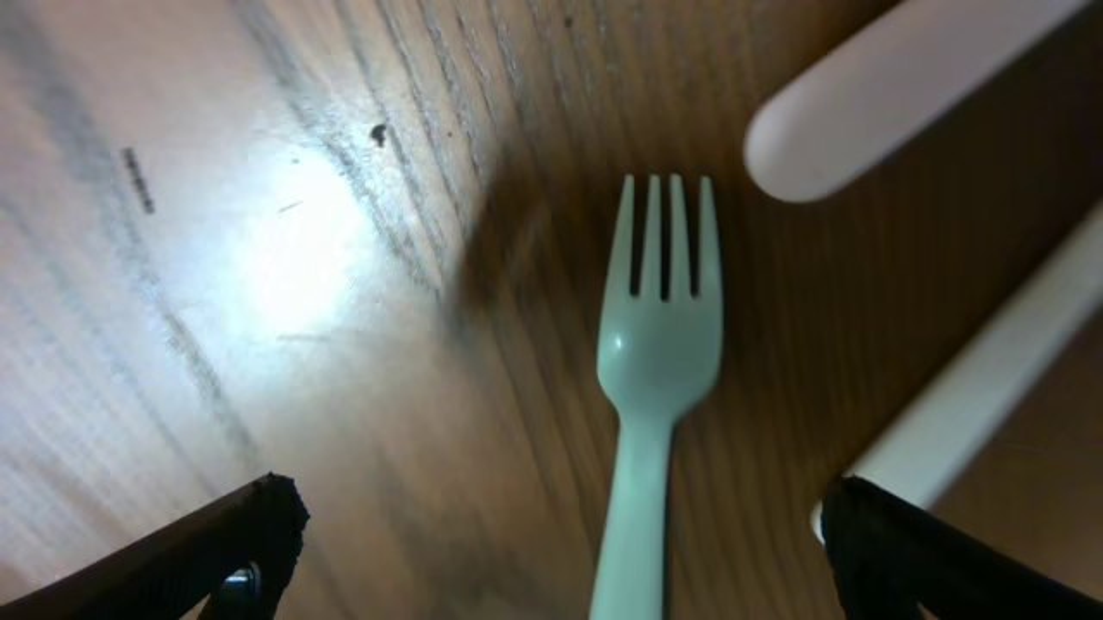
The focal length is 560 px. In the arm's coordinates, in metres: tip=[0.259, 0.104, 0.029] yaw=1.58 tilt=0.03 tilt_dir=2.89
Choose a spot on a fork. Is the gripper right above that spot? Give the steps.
Fork: at (660, 341)
Where the gripper would land: (551, 380)
Offset right in the picture ≈ 0.022 m
Offset up in the picture ≈ 0.017 m
Picture right, in the arm's axes = (cos(yaw), sin(yaw)) = (cos(1.58), sin(1.58)) = (-0.009, 1.000)
Picture up, in the arm's axes = (-sin(yaw), cos(yaw)) = (-1.000, -0.009)
Move = offset right × picture right + offset up × picture up = 0.022 × (-0.009, 1.000) + 0.017 × (-1.000, -0.009) = (-0.017, 0.022) m
Goal = tip + move = (0.259, 0.104) + (-0.017, 0.022) = (0.242, 0.126) m
Length of the move = √((-0.017)² + 0.022²) = 0.028 m
Lined up (within 0.02 m)? 0.028 ≥ 0.02, so no
